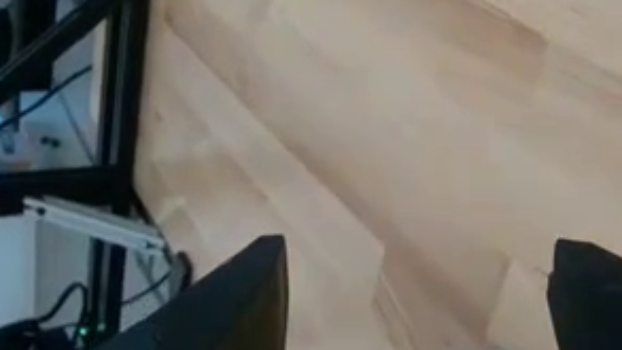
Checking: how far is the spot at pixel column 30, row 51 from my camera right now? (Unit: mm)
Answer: 656 mm
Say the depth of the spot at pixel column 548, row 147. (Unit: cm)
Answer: 27.3 cm
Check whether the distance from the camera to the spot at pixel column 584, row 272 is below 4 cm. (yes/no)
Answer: No
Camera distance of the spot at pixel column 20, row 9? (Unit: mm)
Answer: 972 mm
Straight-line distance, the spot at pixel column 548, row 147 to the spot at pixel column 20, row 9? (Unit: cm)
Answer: 88.5 cm
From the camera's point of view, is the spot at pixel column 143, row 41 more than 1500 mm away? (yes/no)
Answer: No
